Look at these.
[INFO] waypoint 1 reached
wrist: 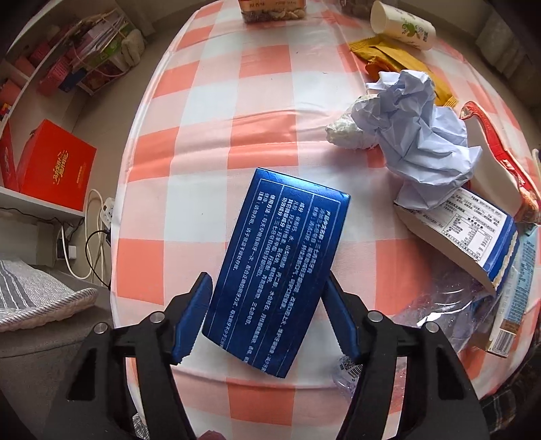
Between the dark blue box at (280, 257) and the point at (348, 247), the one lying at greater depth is the point at (348, 247).
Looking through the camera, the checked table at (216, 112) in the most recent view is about 17.3 cm away.
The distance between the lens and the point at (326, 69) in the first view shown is 16.3 cm.
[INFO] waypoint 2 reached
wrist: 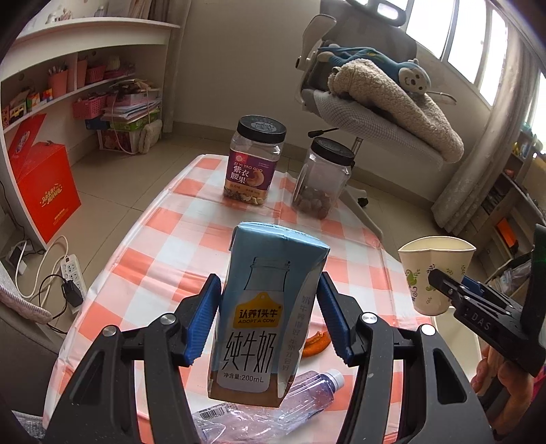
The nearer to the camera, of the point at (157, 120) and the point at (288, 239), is the point at (288, 239).
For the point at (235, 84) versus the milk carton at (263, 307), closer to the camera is the milk carton at (263, 307).
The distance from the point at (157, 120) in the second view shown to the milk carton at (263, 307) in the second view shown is 128.9 cm.
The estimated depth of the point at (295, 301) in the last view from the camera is 9.7 cm.
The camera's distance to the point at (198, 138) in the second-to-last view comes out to 17.1 cm.
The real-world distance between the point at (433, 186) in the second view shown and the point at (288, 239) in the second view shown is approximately 171.2 cm.
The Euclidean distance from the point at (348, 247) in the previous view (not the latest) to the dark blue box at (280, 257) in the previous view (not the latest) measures 6.1 cm.
